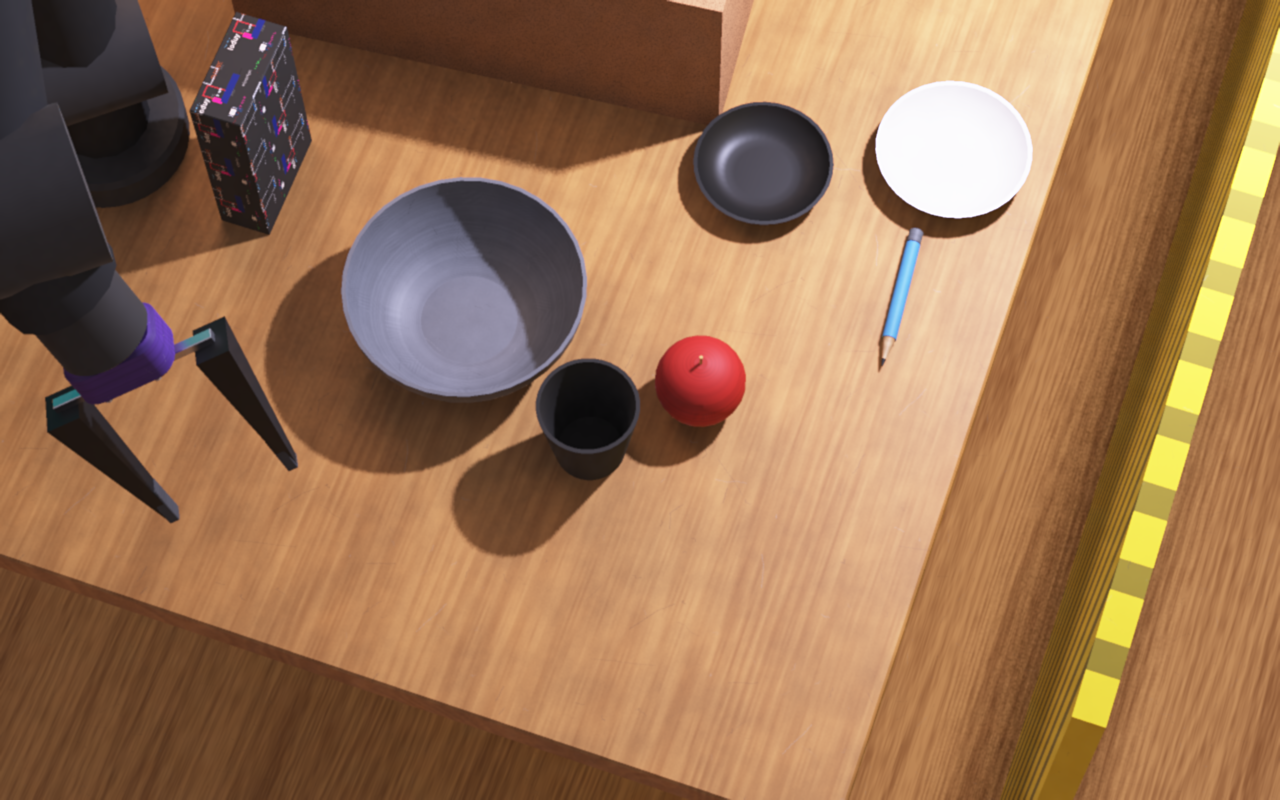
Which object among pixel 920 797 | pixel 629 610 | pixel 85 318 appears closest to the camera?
pixel 85 318

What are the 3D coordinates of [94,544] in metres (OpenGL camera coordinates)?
(-0.405, -0.107, -2.125)

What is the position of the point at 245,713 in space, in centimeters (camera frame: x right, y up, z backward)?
(-42.0, -33.4, -305.0)

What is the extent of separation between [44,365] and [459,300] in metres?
0.320

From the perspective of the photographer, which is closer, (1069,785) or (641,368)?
(1069,785)

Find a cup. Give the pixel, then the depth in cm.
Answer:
(588,416), 216.1 cm

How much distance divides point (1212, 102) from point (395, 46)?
137.8 centimetres

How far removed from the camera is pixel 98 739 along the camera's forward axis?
9.969ft

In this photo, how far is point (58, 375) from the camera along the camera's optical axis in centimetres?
218.3

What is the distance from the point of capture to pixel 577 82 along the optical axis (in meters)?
2.261

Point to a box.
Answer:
(251,123)

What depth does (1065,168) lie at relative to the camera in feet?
10.884

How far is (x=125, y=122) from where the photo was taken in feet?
7.194

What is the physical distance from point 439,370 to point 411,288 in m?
0.073

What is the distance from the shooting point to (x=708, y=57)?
217.7 centimetres

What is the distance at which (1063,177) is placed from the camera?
331.2 centimetres

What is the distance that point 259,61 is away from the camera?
82.64 inches

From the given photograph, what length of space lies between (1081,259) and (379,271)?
50.76 inches

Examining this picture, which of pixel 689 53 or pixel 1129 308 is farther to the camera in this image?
pixel 1129 308
